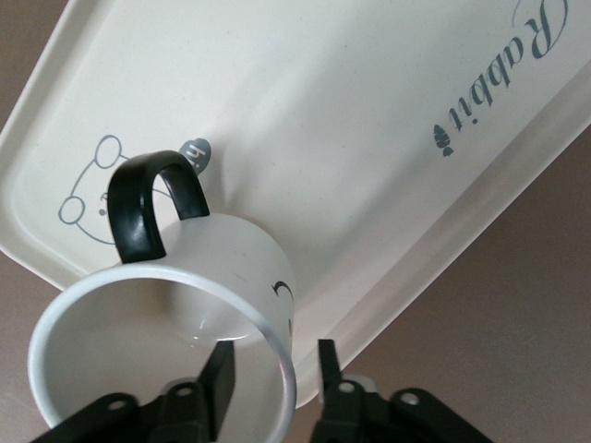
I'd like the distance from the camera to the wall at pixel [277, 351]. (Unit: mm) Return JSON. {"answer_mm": 122}
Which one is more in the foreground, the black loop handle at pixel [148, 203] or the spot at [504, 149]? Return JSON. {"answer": "black loop handle at pixel [148, 203]"}
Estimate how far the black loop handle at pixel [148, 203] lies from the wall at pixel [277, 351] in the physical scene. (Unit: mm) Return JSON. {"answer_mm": 67}
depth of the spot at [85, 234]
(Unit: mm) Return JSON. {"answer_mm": 204}
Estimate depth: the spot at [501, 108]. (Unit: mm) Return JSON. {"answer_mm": 179}
